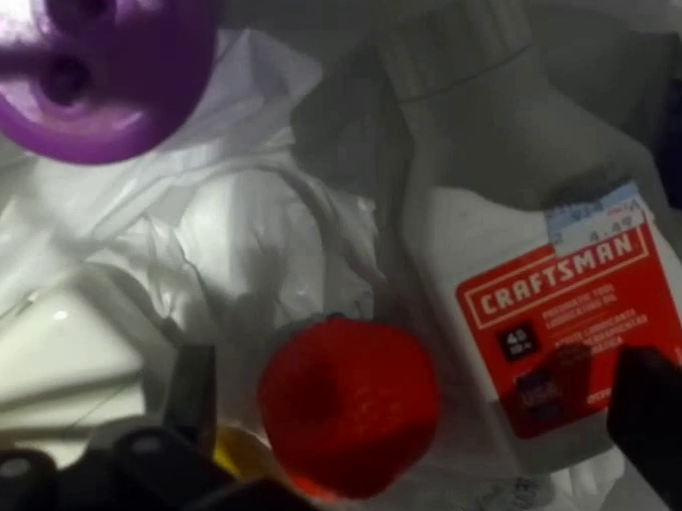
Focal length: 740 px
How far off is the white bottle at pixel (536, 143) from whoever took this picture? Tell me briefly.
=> Close to 16.4 cm.
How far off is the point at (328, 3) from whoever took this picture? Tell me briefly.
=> Close to 16.1 cm.
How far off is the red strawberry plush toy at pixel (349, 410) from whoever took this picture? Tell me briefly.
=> Close to 17.0 cm.
